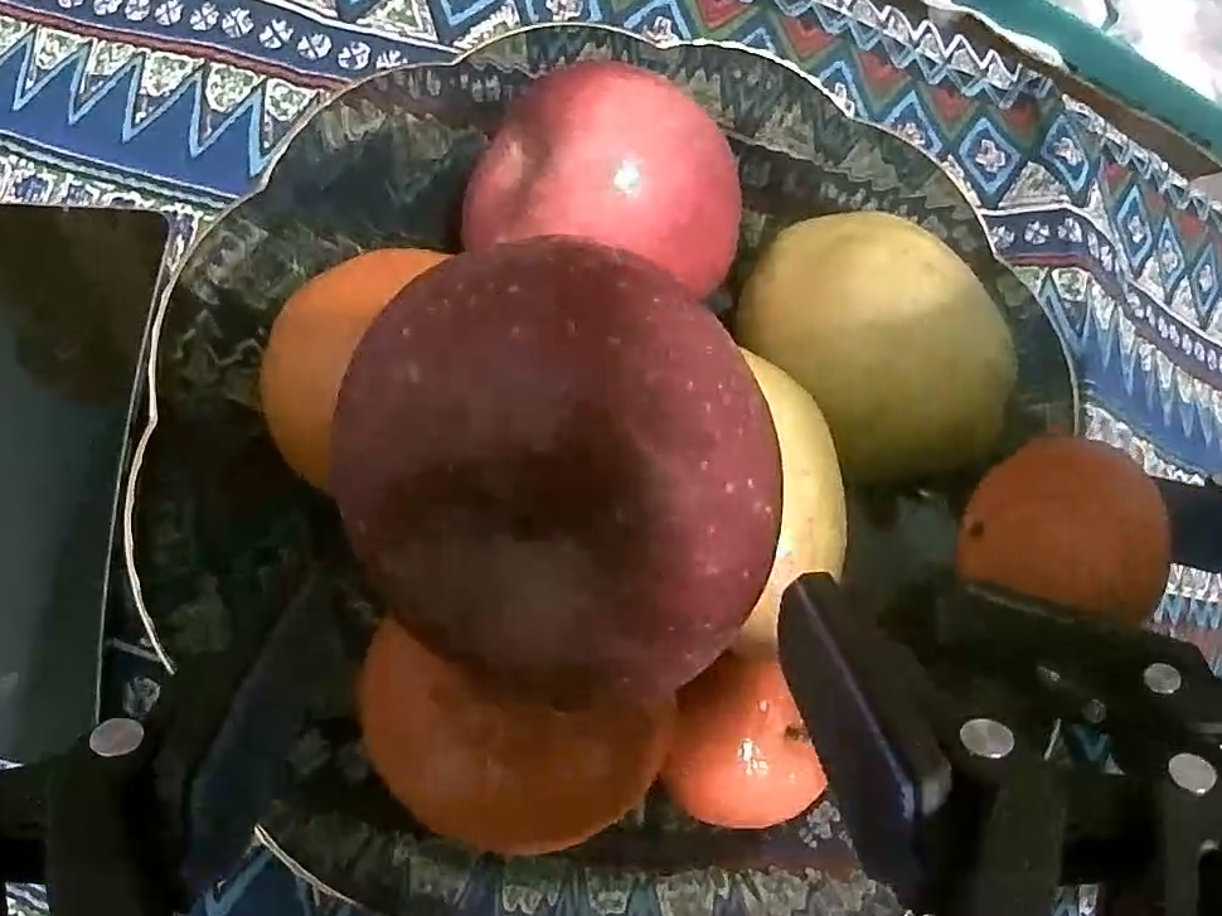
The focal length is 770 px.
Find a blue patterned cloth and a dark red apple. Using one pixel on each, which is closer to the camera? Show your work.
Blue patterned cloth: at (38, 20), depth ~ 20.9 cm
Dark red apple: at (556, 475), depth ~ 9.4 cm
Compare the depths: 9.4 < 20.9
Closer to the camera: dark red apple
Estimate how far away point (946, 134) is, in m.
0.270
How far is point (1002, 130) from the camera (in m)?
0.269
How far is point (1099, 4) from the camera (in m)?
0.425
